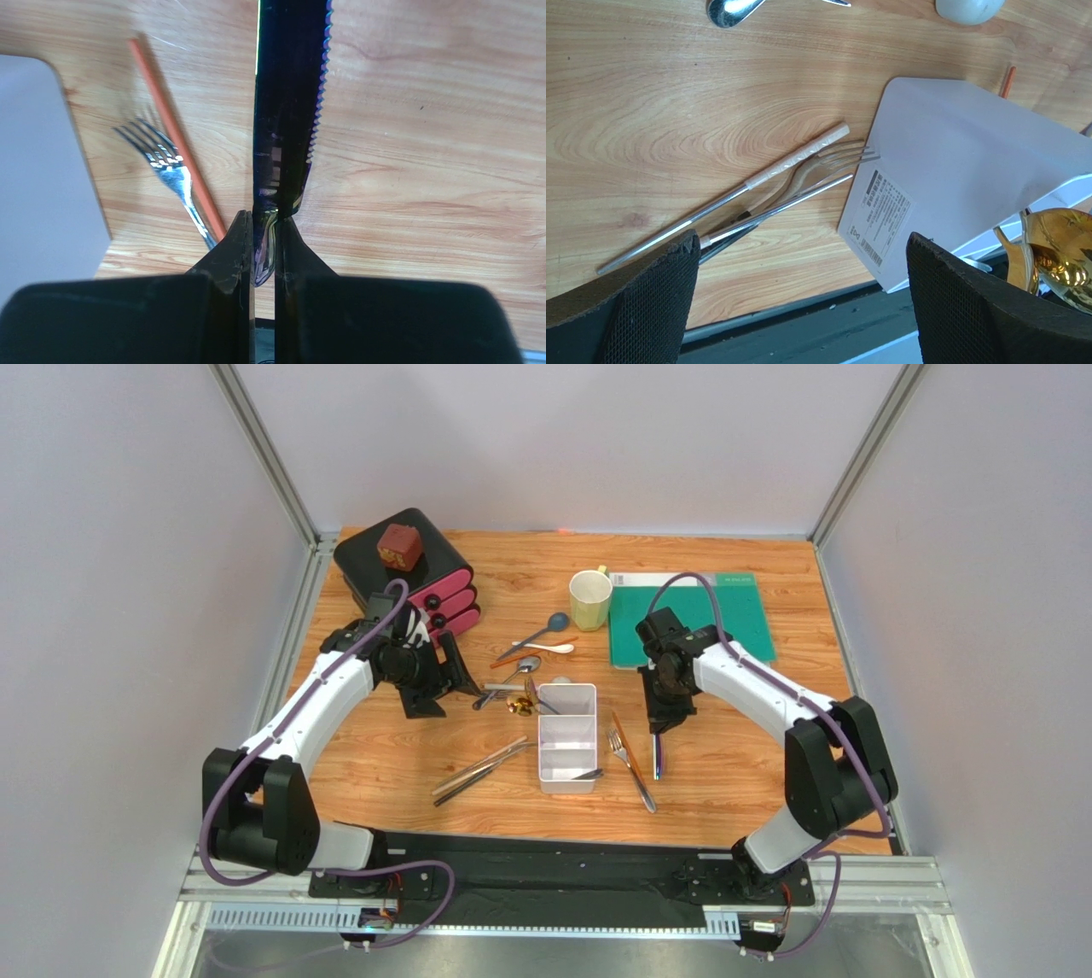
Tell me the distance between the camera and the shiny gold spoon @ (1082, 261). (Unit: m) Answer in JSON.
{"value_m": 0.170}
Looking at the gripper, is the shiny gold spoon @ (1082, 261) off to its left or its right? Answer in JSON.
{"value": "right"}
